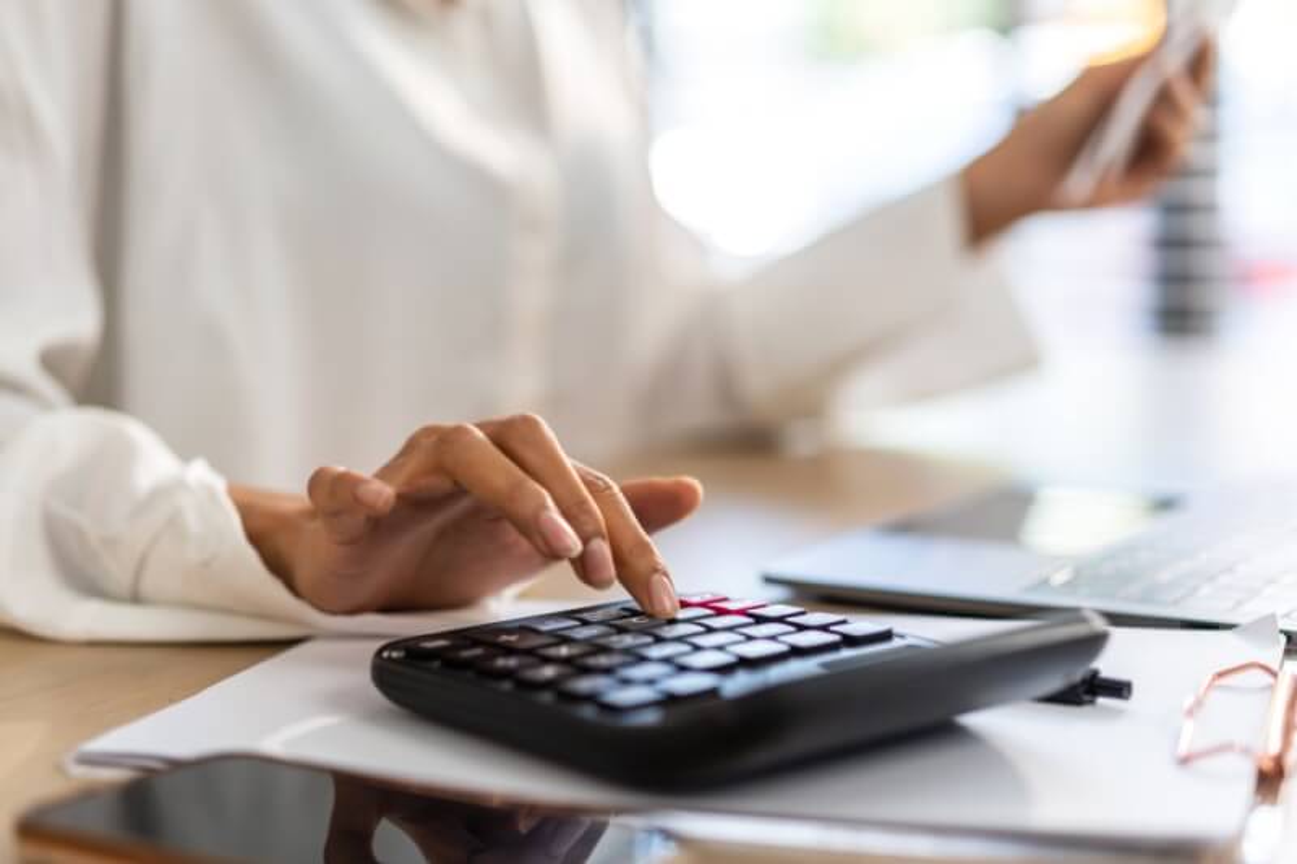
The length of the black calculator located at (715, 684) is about 7 inches.
